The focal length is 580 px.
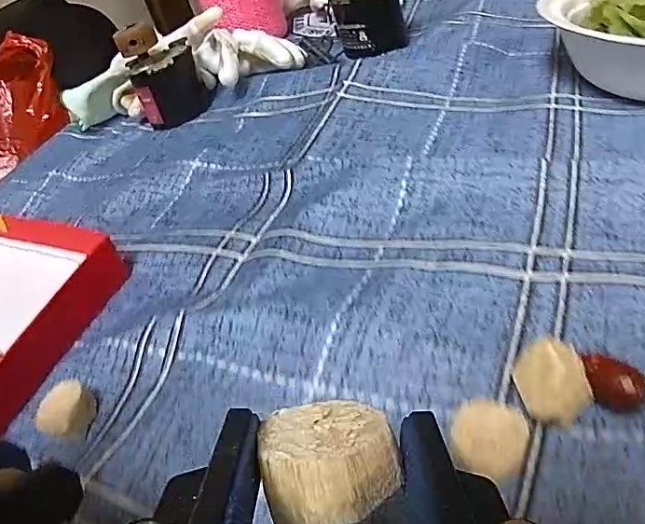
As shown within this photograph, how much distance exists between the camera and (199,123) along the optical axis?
1.471ft

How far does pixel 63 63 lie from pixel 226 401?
4.360 ft

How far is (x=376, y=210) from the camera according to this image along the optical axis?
0.943 ft

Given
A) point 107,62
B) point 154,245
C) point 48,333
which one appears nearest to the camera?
point 48,333

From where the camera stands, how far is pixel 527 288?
22.5cm

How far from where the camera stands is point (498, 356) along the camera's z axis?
8.00 inches

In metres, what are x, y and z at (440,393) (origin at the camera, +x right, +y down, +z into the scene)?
(0.042, 0.047, 0.198)

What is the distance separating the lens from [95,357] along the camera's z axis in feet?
0.85

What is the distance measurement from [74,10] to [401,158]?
1420mm

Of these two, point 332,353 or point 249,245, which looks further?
point 249,245

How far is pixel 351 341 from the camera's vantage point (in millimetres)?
225

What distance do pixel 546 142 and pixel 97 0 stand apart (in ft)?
5.85

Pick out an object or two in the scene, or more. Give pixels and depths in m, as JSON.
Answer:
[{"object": "red date", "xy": [616, 380], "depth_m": 0.164}]

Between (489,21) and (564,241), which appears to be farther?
(489,21)

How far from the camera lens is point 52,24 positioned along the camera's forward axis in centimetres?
128.7

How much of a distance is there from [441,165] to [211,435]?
183 mm

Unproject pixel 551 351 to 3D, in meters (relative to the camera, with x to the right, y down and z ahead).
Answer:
(0.074, 0.028, 0.174)

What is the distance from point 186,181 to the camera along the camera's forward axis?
14.75 inches
